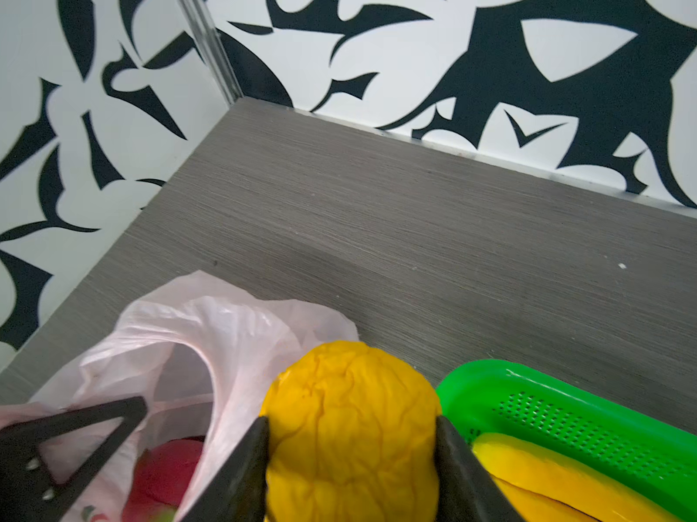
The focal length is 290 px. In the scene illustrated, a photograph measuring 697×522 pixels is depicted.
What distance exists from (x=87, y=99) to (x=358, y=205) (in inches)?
17.59

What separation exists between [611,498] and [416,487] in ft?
0.941

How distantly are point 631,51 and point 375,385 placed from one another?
47.6cm

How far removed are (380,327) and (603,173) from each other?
1.346ft

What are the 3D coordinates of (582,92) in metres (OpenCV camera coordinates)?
(0.305, -0.206, 0.380)

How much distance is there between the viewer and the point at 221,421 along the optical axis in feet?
0.620

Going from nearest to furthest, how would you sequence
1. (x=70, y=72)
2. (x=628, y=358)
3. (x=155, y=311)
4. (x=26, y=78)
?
(x=155, y=311) < (x=628, y=358) < (x=26, y=78) < (x=70, y=72)

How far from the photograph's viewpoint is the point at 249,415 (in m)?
0.189

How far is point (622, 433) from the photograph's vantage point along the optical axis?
228 millimetres

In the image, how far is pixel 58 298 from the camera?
506mm

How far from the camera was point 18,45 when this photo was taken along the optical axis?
381mm

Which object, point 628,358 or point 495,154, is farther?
point 495,154

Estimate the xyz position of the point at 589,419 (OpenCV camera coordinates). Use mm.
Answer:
(195, 121, 234)

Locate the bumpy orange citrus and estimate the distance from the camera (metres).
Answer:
[348,429], 0.077 metres

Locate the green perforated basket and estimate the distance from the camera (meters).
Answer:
[586,407], 0.228 meters

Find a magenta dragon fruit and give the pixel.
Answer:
(167,470)

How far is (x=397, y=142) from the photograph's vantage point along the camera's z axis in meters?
0.520

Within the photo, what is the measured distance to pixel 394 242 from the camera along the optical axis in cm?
43.1

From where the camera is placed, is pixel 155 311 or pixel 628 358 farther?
pixel 628 358

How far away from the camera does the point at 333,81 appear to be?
0.538m
